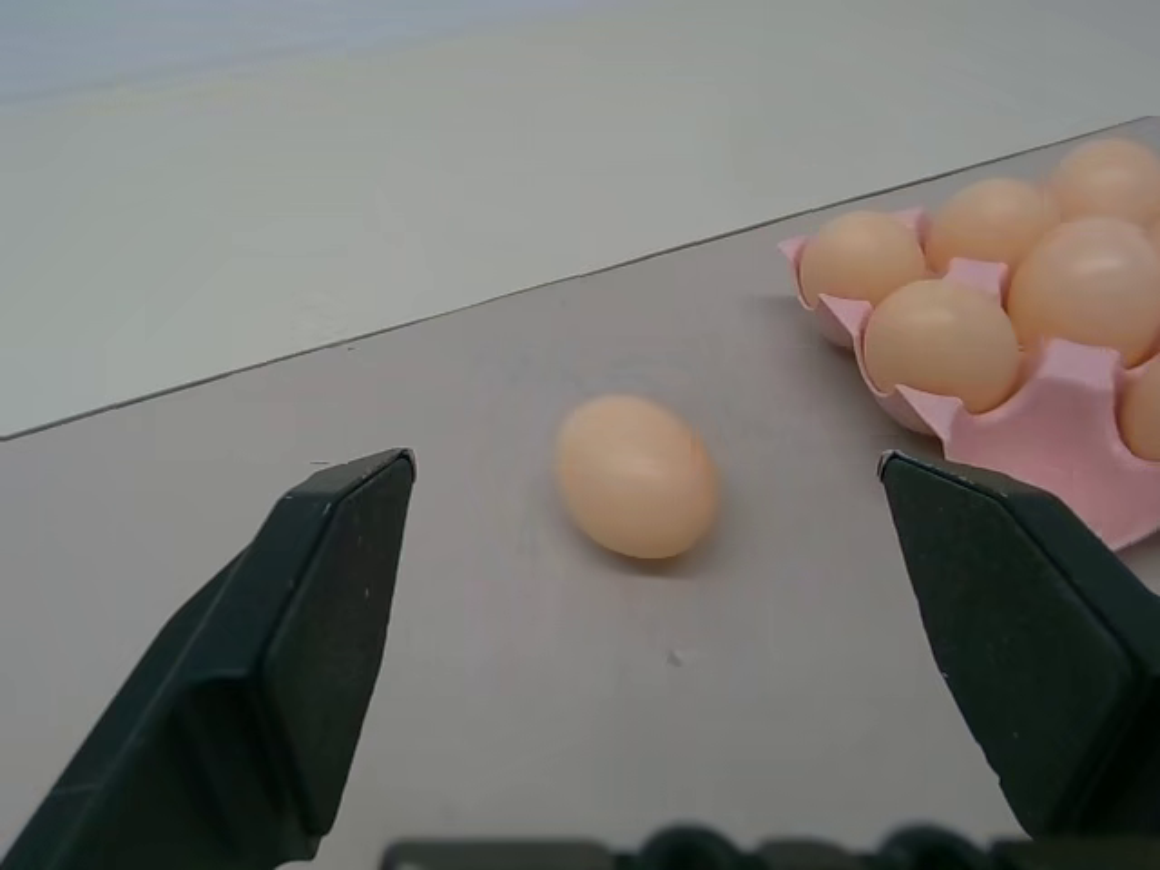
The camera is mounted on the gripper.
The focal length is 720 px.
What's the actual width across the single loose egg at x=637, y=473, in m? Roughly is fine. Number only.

0.04

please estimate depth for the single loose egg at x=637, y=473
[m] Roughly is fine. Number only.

0.18

